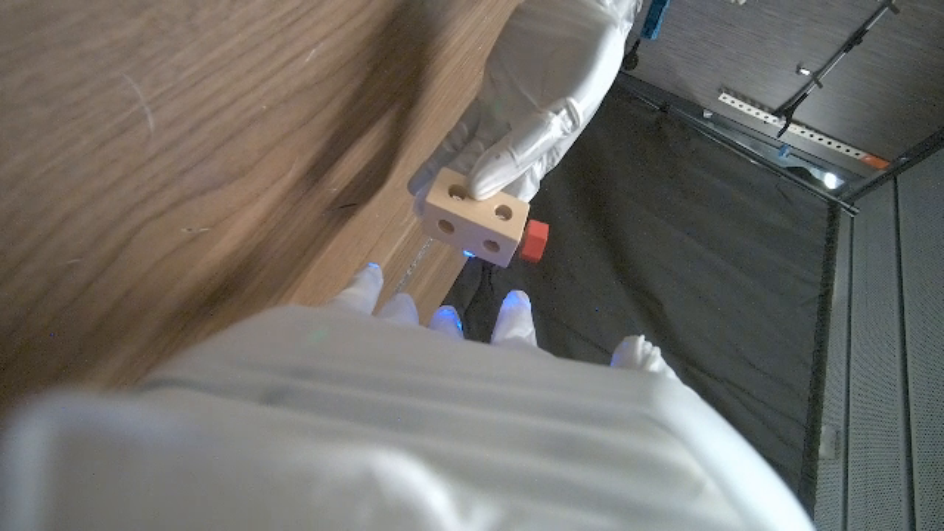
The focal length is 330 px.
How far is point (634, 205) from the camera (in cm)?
86.0
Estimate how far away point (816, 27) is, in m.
1.453
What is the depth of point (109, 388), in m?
0.164
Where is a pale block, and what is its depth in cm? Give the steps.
Position in the image: (472, 217)
Edges: (424, 196), (522, 238)
Apparent size = sqrt((522 - 424)^2 + (238 - 196)^2) = 107 px
True size ≈ 6.6 cm
Distance from the camera = focal length * true size / apparent size = 330 * 6.6 / 107 = 20.4 cm
